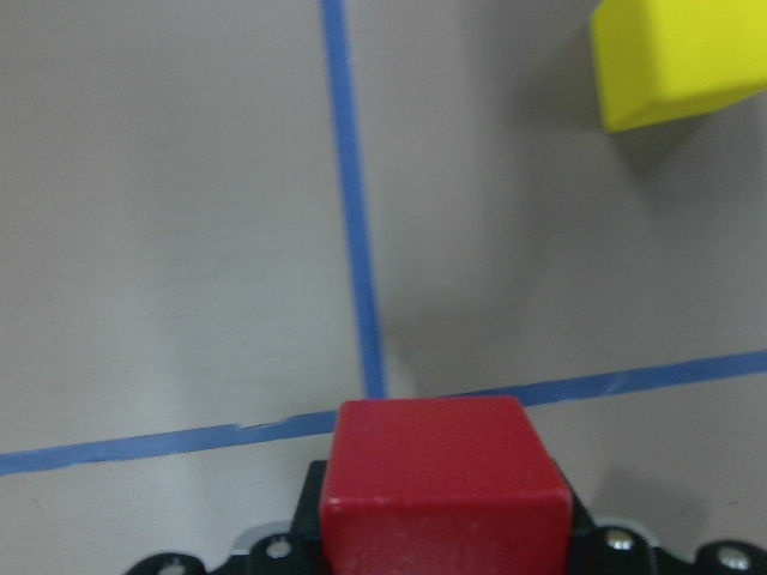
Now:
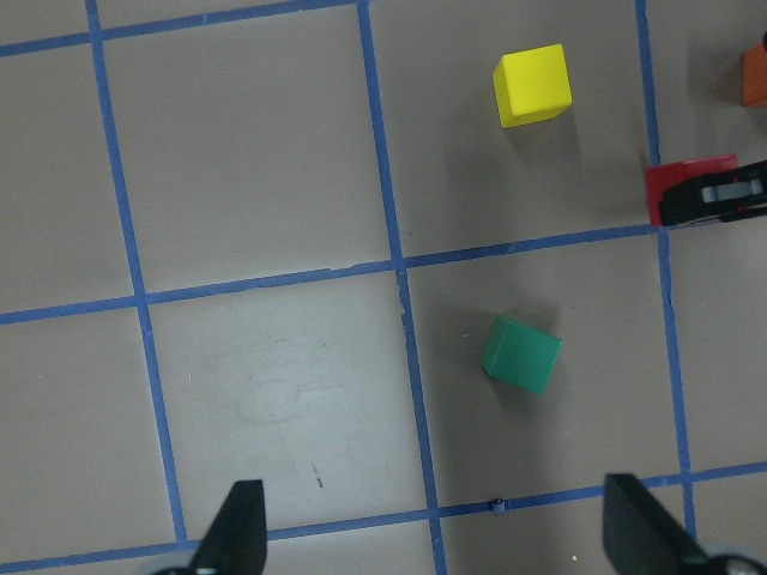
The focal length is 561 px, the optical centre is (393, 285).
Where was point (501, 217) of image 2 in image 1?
[597, 322]
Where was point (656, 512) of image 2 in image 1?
on the gripper
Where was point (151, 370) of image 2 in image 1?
out of view
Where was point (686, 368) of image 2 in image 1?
out of view
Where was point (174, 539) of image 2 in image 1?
out of view
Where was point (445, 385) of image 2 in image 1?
out of view
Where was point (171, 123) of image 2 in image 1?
out of view
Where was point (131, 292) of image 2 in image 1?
out of view
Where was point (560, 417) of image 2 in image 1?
out of view
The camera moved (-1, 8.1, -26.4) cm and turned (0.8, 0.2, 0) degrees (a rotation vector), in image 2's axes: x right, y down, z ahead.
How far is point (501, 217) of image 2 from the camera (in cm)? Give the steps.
In image 1: (597, 322)
Lens distortion: small
With the camera's turn undone = (597, 322) rotated by (-0.8, -0.2, 0) degrees = (595, 330)
Shift in y = 330 - 217 = 113 px
Pixels from centre = 330 - 285 = 45 px
Depth = (focal length × move down - pixels from centre × move ahead) / shift = (561 × 8.1 - 45 × (-26.4)) / 113 = (4544.1 - (-1188)) / 113 = 5732.1 / 113 = 50.7 cm
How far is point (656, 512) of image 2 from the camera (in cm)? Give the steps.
In image 1: it moves with the camera, so can't triangulate
Estimated depth ≈ 12.1 cm
